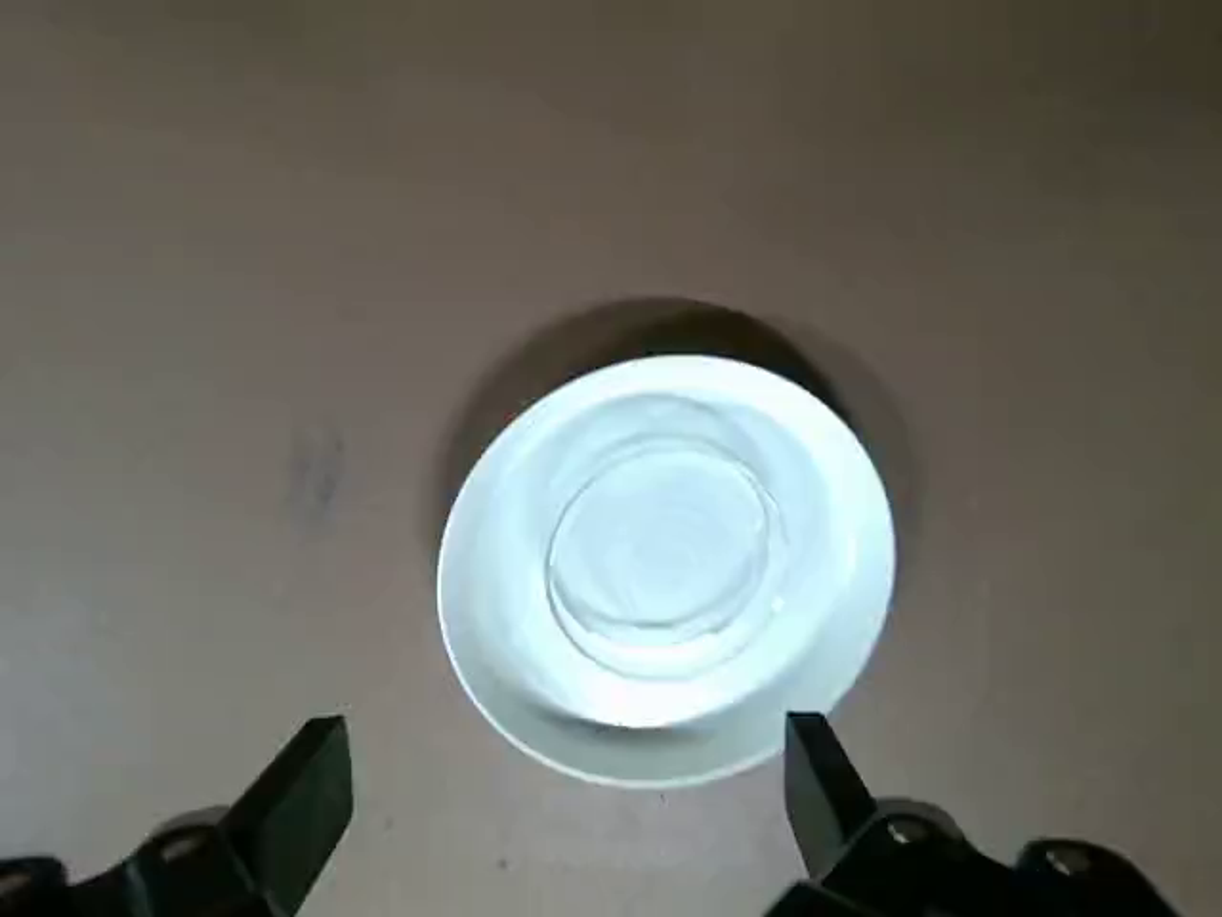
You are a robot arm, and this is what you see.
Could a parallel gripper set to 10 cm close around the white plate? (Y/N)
N

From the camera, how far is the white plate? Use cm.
31.1 cm

